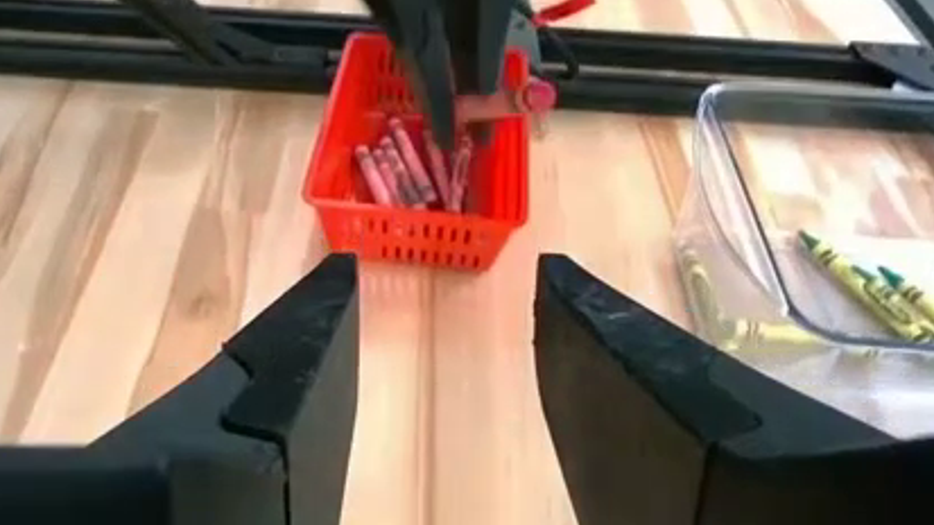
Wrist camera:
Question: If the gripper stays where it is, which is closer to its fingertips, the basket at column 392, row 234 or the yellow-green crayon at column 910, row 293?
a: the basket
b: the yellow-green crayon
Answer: a

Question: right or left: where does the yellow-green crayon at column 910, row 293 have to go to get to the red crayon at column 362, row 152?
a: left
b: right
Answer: a

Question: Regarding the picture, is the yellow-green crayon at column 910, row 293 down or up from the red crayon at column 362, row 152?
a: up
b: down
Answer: b

